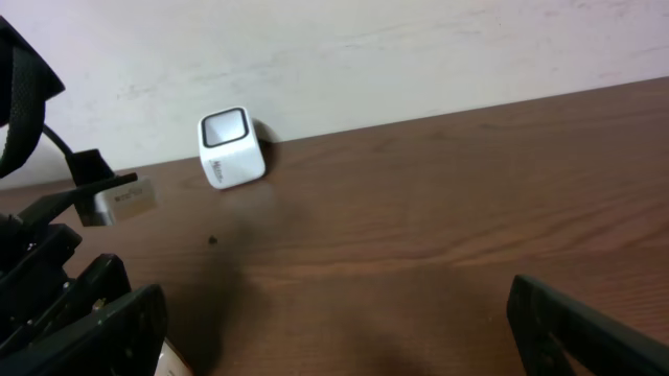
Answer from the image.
The spot at pixel (206, 117) lies at roughly 549 mm from the camera.
Of the spot at pixel (488, 220) and the spot at pixel (385, 148), the one nearer the lens is the spot at pixel (488, 220).
The estimated depth of the spot at pixel (619, 265) from the camera is 267 mm.
Of the spot at pixel (462, 346) and the spot at pixel (492, 30), the one with the larger depth is the spot at pixel (492, 30).
The spot at pixel (619, 265) and the spot at pixel (492, 30) sit about 367 mm from each other.
The camera sees the spot at pixel (177, 228) at a depth of 456 mm.
The actual distance between the spot at pixel (177, 228) and the spot at pixel (385, 148) is close to 317 mm.
A string stretched from the spot at pixel (462, 346) to the spot at pixel (206, 117) would measure 484 mm.
